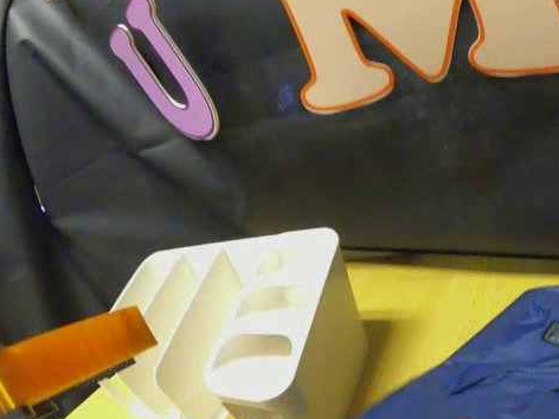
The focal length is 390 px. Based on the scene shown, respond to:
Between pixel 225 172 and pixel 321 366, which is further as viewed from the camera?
pixel 225 172

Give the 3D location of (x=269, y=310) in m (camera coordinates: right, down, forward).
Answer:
(-0.013, 0.120, 0.390)

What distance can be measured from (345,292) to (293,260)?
7.8 centimetres

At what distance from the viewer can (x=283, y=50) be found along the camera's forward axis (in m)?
0.471

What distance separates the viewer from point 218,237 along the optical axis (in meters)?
0.790

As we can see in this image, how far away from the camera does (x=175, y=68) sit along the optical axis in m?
0.553

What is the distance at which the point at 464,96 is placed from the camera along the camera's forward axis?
1.321 ft

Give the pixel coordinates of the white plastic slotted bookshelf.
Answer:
[259, 334]

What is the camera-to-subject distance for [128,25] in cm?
51.7

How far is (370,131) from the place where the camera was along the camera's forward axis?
498 millimetres

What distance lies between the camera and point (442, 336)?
0.437 metres

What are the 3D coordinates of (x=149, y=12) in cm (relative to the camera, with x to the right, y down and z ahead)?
(-21.7, -35.5, 50.1)

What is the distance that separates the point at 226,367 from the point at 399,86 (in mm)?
410

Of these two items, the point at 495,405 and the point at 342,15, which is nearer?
the point at 495,405

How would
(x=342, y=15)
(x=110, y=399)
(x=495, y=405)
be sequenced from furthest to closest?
(x=110, y=399) > (x=342, y=15) > (x=495, y=405)

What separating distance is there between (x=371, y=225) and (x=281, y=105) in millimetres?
262

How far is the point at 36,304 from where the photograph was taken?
86.0 cm

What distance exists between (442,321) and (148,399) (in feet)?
1.420
